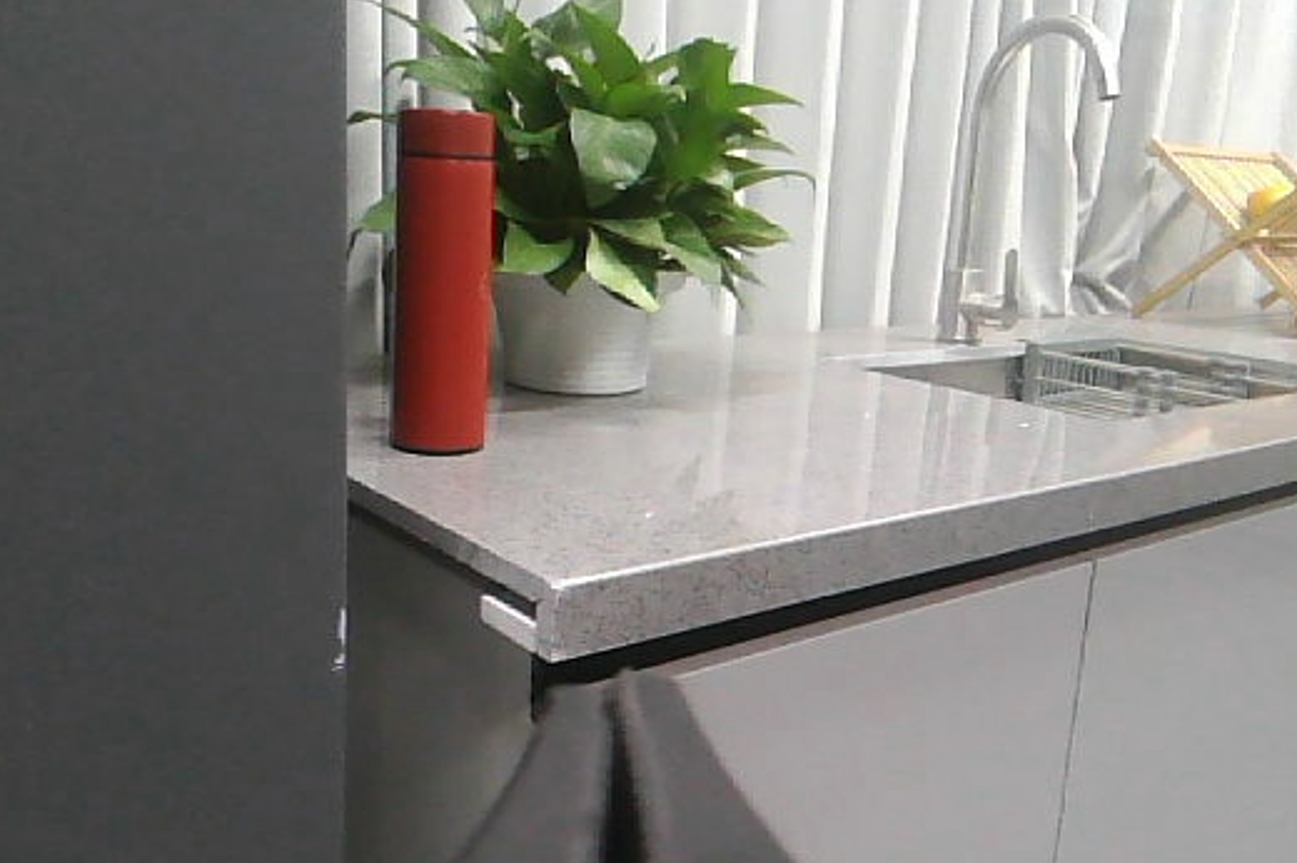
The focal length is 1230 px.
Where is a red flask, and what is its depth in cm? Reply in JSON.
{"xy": [445, 285], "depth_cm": 91.0}
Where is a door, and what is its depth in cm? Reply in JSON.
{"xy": [61, 455], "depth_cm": 43.3}
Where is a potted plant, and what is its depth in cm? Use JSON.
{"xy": [594, 180], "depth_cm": 108.1}
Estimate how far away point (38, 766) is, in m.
0.446
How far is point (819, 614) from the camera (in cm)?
80.9
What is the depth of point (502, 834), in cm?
8.5
